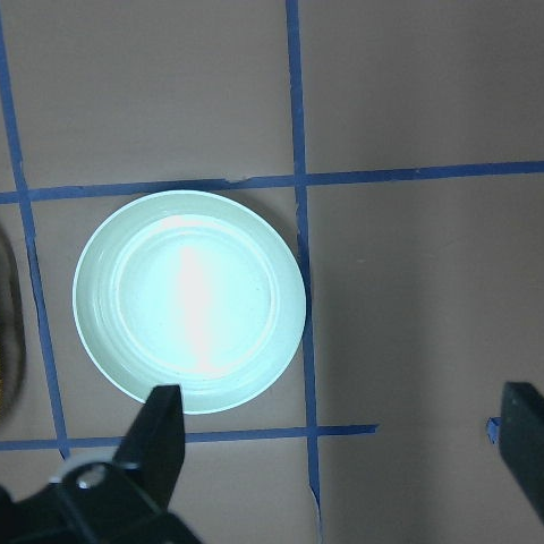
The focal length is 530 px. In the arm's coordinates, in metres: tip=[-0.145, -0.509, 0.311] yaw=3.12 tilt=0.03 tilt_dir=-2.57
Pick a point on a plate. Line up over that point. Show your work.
Plate: pixel (188, 297)
Spot straight below the gripper: (316, 246)
Offset right in the image ≈ -0.114 m
Offset up in the image ≈ -0.043 m
Image right, in the arm's axes = (cos(yaw), sin(yaw)) = (cos(3.12), sin(3.12)) = (-1.000, 0.022)
Image up, in the arm's axes = (-sin(yaw), cos(yaw)) = (-0.022, -1.000)
Move = offset right · image right + offset up · image up = -0.114 · (-1.000, 0.022) + (-0.043) · (-0.022, -1.000) = (0.115, 0.040) m
New position = tip + move = (-0.145, -0.509) + (0.115, 0.040) = (-0.030, -0.469) m
Distance to move = √(0.115² + 0.040²) = 0.122 m
Lined up to begin with (within 0.02 m)? 0.122 ≥ 0.02, so no
